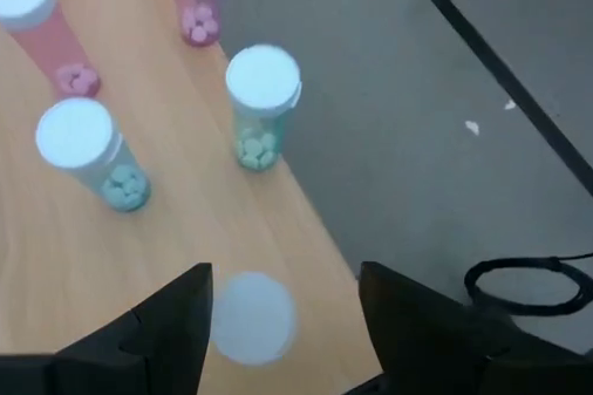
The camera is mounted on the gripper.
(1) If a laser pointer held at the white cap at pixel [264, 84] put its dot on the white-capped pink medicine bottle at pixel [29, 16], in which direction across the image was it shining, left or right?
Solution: Left
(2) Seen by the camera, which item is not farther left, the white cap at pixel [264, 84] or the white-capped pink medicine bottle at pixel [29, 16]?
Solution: The white cap
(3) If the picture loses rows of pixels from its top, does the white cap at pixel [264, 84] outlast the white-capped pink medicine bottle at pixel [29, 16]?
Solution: Yes
